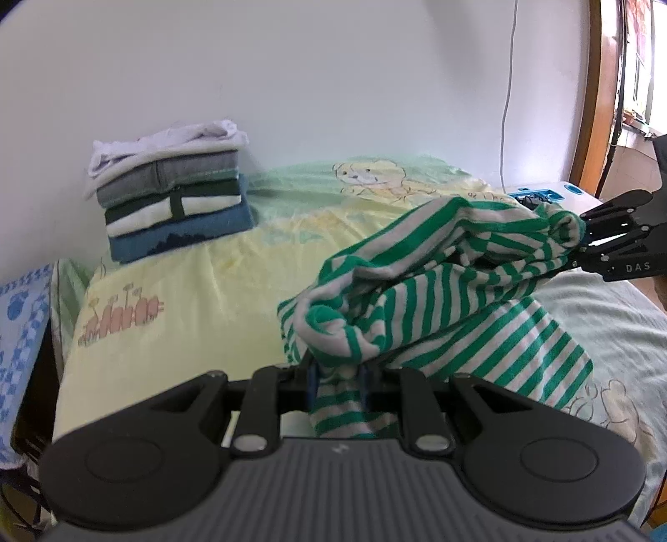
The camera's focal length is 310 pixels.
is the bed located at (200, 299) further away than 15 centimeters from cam yep
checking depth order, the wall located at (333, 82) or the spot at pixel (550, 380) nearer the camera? The spot at pixel (550, 380), by the look of it.
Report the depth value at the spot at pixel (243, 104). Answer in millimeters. Somewhere near 542 millimeters.
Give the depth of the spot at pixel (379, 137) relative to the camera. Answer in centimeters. About 71.5 centimeters.
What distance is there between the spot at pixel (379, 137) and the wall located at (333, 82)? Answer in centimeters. Roughly 18.7 centimeters in a straight line.
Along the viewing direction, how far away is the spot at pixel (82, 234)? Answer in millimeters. Roughly 504 millimeters from the viewpoint.
